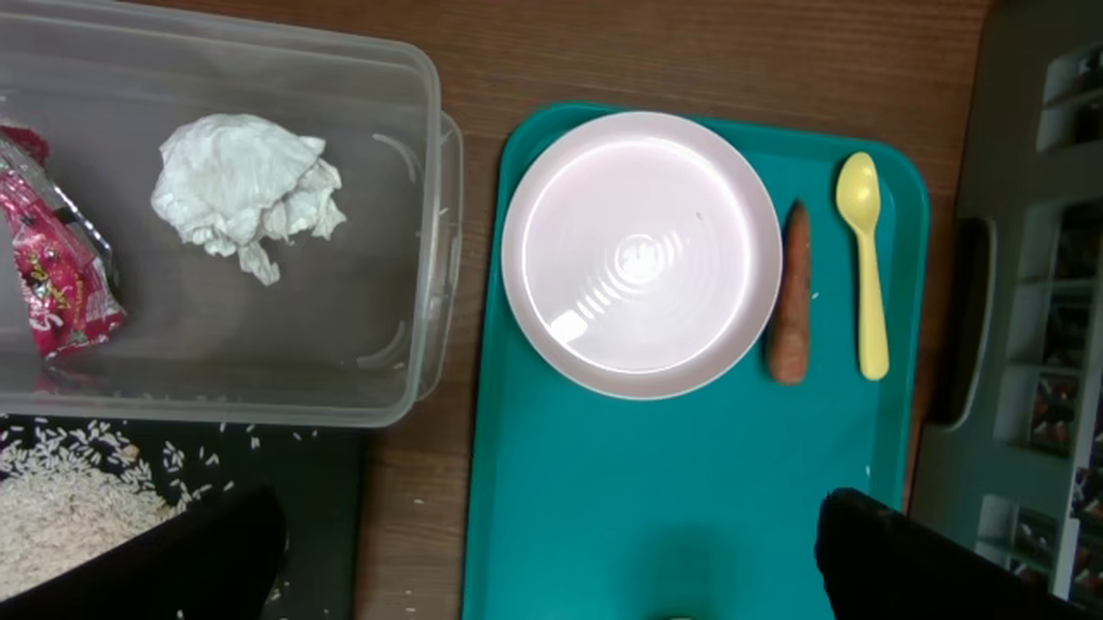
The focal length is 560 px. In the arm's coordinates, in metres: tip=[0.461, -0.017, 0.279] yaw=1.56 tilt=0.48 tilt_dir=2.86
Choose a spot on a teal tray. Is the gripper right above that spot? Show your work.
Teal tray: at (645, 500)
Spot straight below the gripper: (492, 362)
Gap right in the picture ≈ 0.106 m
Gap up in the picture ≈ -0.095 m
Picture right, in the arm's axes = (cos(yaw), sin(yaw)) = (cos(1.56), sin(1.56)) = (0.011, 1.000)
Picture up, in the arm's axes = (-sin(yaw), cos(yaw)) = (-1.000, 0.011)
Move = gap right × picture right + gap up × picture up = 0.106 × (0.011, 1.000) + (-0.095) × (-1.000, 0.011) = (0.096, 0.105) m
Goal = tip + move = (0.461, -0.017) + (0.096, 0.105) = (0.557, 0.088) m
Length of the move = √(0.096² + 0.105²) = 0.142 m
Lined up (within 0.02 m)? 0.142 ≥ 0.02, so no
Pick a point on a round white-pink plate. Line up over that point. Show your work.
Round white-pink plate: at (641, 241)
Spot straight below the gripper: (492, 362)
Gap right in the picture ≈ 0.100 m
Gap up in the picture ≈ 0.082 m
Picture right, in the arm's axes = (cos(yaw), sin(yaw)) = (cos(1.56), sin(1.56)) = (0.011, 1.000)
Picture up, in the arm's axes = (-sin(yaw), cos(yaw)) = (-1.000, 0.011)
Move = gap right × picture right + gap up × picture up = 0.100 × (0.011, 1.000) + 0.082 × (-1.000, 0.011) = (-0.081, 0.101) m
Goal = tip + move = (0.461, -0.017) + (-0.081, 0.101) = (0.380, 0.084) m
Length of the move = √((-0.081)² + 0.101²) = 0.129 m
Lined up already (within 0.02 m)? 0.129 ≥ 0.02, so no
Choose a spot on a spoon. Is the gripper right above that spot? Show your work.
Spoon: at (855, 190)
Spot straight below the gripper: (492, 362)
Gap right in the picture ≈ 0.249 m
Gap up in the picture ≈ 0.121 m
Picture right, in the arm's axes = (cos(yaw), sin(yaw)) = (cos(1.56), sin(1.56)) = (0.011, 1.000)
Picture up, in the arm's axes = (-sin(yaw), cos(yaw)) = (-1.000, 0.011)
Move = gap right × picture right + gap up × picture up = 0.249 × (0.011, 1.000) + 0.121 × (-1.000, 0.011) = (-0.118, 0.250) m
Goal = tip + move = (0.461, -0.017) + (-0.118, 0.250) = (0.343, 0.233) m
Length of the move = √((-0.118)² + 0.250²) = 0.276 m
Lined up (within 0.02 m)? 0.276 ≥ 0.02, so no
